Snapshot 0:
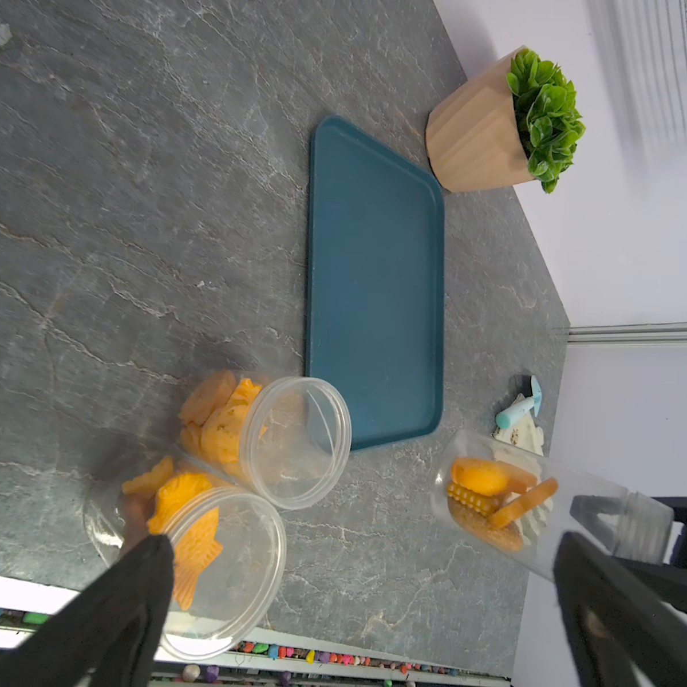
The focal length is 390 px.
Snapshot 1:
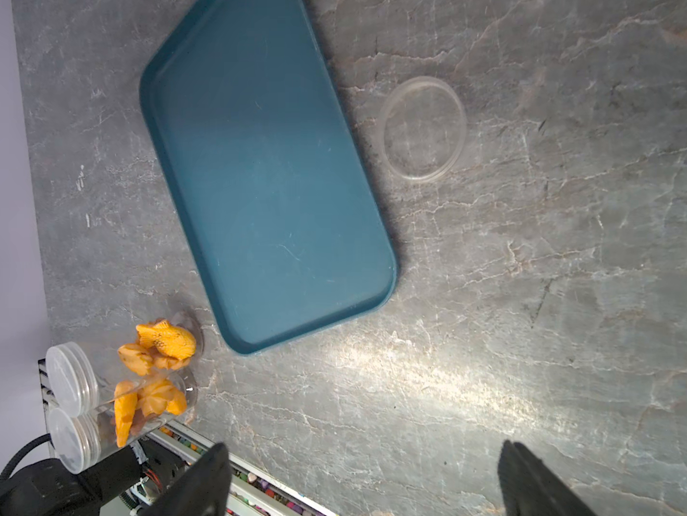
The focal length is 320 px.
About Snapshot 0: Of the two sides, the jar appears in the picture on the right.
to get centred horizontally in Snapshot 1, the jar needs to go right.
